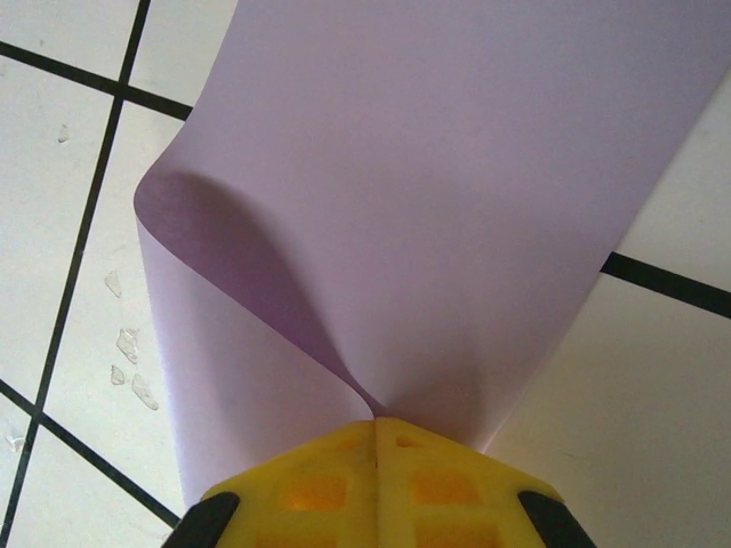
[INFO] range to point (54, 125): 5.2 inches.
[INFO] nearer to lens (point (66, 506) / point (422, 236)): Point (422, 236).
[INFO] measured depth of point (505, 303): 3.4 inches.
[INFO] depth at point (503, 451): 3.4 inches.
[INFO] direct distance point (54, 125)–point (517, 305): 5.5 inches.
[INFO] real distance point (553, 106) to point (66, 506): 6.6 inches.
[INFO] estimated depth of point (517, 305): 3.4 inches.
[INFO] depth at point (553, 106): 3.2 inches.
